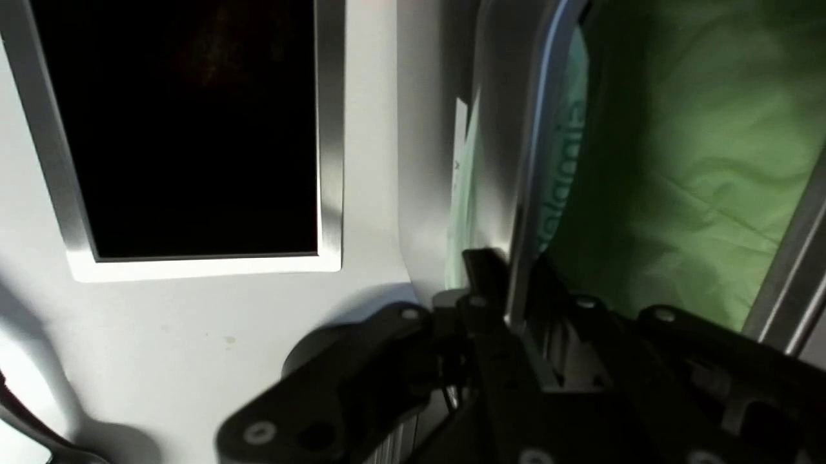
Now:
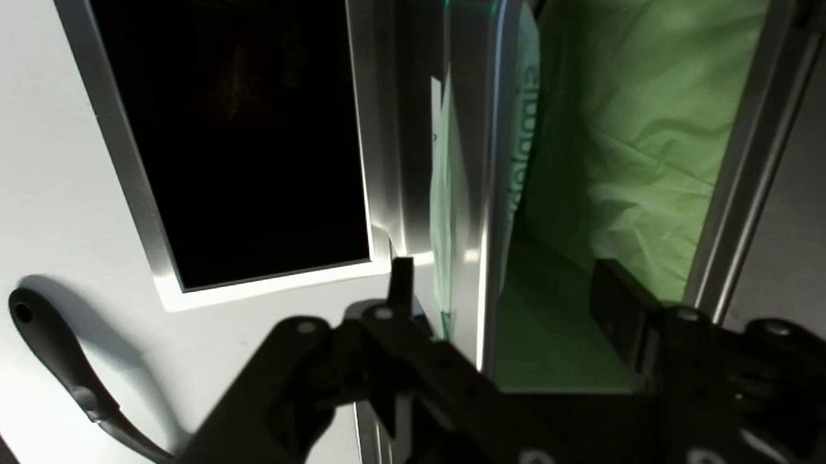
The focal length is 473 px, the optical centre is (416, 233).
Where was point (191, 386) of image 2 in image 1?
[99, 369]
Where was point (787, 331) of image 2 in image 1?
on the gripper
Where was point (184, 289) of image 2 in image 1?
[99, 259]
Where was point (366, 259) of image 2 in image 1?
[313, 252]
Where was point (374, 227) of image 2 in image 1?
[326, 218]
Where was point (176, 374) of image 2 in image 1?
[82, 353]
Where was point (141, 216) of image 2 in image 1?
[51, 168]
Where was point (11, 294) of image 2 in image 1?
out of view
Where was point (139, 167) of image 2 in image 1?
[53, 111]
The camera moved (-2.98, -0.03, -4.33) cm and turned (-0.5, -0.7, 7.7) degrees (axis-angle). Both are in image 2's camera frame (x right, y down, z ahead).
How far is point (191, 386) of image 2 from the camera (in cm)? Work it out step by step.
Same point in image 1: (99, 369)
Lens distortion: small
Without the rotation = (99, 369) rotated by (0.5, 0.7, -7.7) degrees = (129, 404)
Parallax in x = 129 - 191 = -62 px
Pixels from centre = 129 - 416 = -287 px
Depth = (focal length * move right - pixels from centre * move ahead) / parallax = (473 * (-2.98) - (-287) * (-4.33)) / (-62) = (-1409.54 - 1242.71) / (-62) = -2652.25 / (-62) = 42.8 cm
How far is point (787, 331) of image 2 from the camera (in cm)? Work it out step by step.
Same point in image 1: it moves with the camera, so can't triangulate
Depth by eye ≈ 11.3 cm
